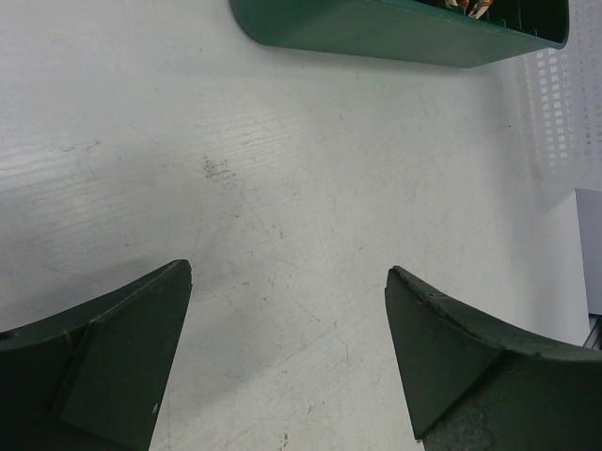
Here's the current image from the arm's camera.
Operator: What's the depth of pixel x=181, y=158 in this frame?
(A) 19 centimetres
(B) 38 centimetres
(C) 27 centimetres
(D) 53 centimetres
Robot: A
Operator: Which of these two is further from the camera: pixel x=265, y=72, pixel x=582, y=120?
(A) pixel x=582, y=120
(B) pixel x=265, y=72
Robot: A
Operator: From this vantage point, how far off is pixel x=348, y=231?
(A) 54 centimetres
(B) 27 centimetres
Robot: B
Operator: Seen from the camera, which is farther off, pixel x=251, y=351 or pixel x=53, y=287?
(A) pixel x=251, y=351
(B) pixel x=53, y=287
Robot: A
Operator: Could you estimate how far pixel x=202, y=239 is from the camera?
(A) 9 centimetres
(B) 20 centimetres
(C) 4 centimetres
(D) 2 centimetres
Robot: B
